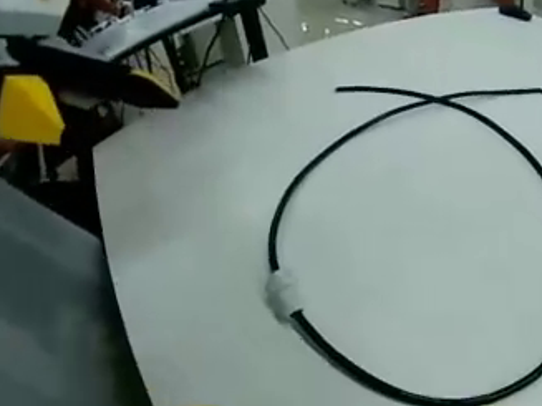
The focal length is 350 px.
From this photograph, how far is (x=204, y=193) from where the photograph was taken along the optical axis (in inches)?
13.94

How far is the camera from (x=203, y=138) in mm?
442

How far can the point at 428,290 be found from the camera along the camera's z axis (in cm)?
21.1

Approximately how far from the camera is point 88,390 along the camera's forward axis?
0.694 feet

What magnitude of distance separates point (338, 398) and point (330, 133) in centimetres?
27.7

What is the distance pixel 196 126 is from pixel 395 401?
41.5 cm

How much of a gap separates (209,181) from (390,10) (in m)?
3.93

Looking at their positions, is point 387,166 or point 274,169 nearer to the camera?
point 387,166

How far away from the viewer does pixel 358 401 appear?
17.2 centimetres

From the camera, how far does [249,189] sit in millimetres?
338

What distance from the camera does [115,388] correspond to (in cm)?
22.9

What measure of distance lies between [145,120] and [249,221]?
1.173 ft

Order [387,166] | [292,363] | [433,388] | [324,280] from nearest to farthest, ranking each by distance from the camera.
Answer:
[433,388], [292,363], [324,280], [387,166]

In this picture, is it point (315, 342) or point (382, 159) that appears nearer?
point (315, 342)

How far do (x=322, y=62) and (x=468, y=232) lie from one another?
0.41 m

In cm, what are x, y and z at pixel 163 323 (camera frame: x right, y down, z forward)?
(-8.7, 8.8, 25.0)

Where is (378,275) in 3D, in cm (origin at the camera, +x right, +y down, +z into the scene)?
(7.4, 5.0, 23.1)

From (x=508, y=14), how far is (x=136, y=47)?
90.7 cm

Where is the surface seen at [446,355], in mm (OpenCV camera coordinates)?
(103, 91, 176)

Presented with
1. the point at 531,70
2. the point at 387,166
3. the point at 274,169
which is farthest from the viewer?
the point at 531,70

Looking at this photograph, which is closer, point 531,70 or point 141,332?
point 141,332

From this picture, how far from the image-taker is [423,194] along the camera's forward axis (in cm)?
27.7

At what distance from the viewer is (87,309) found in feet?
0.90
